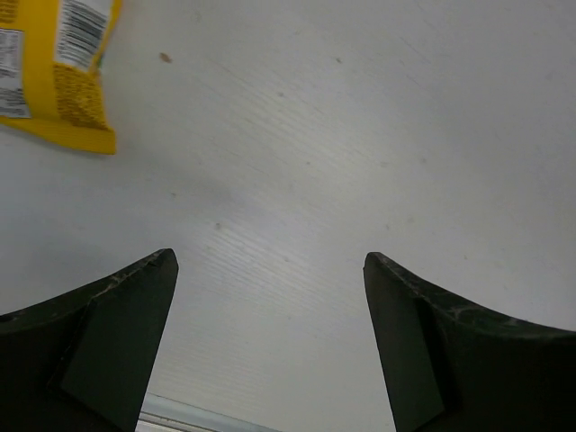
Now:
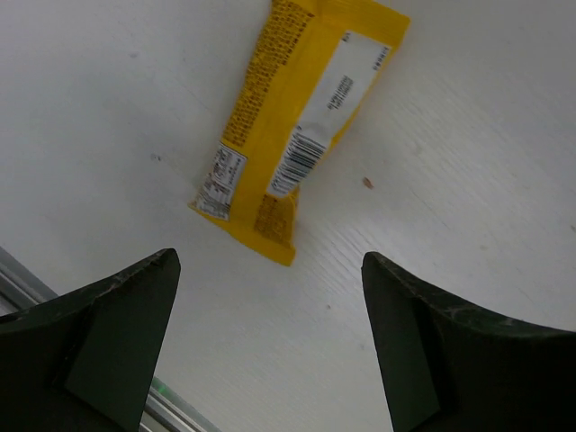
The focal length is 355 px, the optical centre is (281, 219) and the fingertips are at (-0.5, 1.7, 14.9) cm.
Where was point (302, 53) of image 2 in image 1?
out of view
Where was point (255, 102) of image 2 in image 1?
out of view
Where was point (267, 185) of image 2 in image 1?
[53, 54]
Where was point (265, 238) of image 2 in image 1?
[77, 126]
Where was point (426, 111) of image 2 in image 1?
out of view
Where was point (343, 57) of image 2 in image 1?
out of view
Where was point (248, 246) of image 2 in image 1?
[59, 142]
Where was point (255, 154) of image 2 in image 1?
[30, 25]
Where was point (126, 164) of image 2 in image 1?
out of view
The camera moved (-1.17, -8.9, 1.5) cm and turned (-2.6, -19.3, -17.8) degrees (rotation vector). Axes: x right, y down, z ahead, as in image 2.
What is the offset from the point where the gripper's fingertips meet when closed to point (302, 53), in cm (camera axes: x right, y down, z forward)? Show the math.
In image 1: out of view, so can't triangulate
Depth by eye ≈ 15.5 cm
Right of the camera = (x - centre x) × depth / focal length = (302 - 281) × 15.5 / 355 = 0.9 cm
Down from the camera = (y - centre y) × depth / focal length = (53 - 219) × 15.5 / 355 = -7.2 cm
Offset = (right, down, depth) - fingertips = (0.9, -7.2, 15.5) - (-0.5, 1.7, 14.9) = (1.4, -8.9, 0.6) cm
Between the fingers? no
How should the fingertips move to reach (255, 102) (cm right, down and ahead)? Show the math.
In image 1: out of view, so can't triangulate
Depth by eye ≈ 16.3 cm
Right of the camera = (x - centre x) × depth / focal length = (255 - 281) × 16.3 / 355 = -1.2 cm
Down from the camera = (y - centre y) × depth / focal length = (102 - 219) × 16.3 / 355 = -5.4 cm
Offset = (right, down, depth) - fingertips = (-1.2, -5.4, 16.3) - (-0.5, 1.7, 14.9) = (-0.7, -7.1, 1.4) cm
Between the fingers? no
